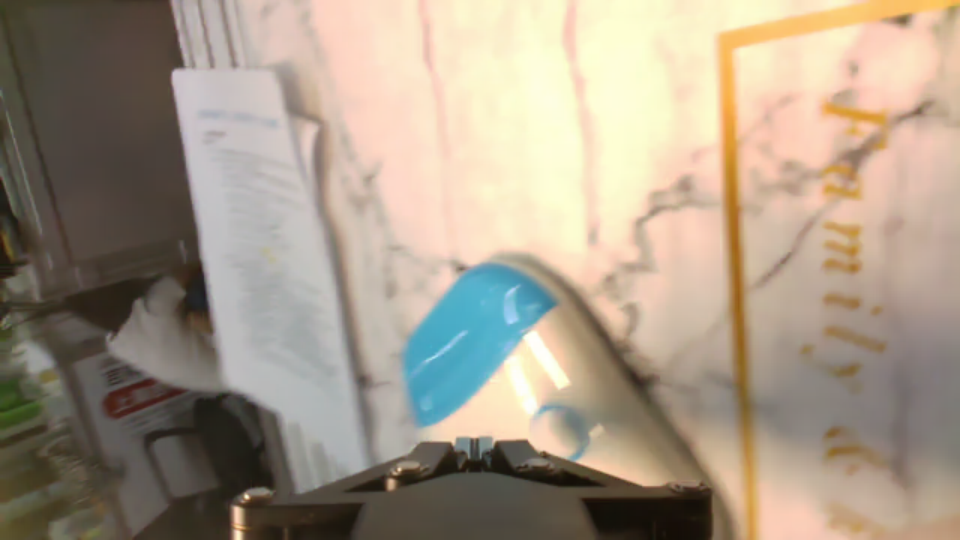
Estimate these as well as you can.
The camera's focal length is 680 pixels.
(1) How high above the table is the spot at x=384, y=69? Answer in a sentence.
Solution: Its height is 0.000 meters.
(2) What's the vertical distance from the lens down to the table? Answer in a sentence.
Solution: It's 0.225 meters up.
